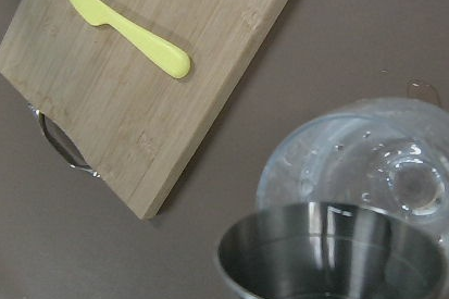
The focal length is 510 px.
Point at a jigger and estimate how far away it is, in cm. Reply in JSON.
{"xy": [336, 283], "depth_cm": 17.8}
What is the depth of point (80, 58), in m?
0.447
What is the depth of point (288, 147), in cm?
15.8
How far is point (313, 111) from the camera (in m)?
0.366
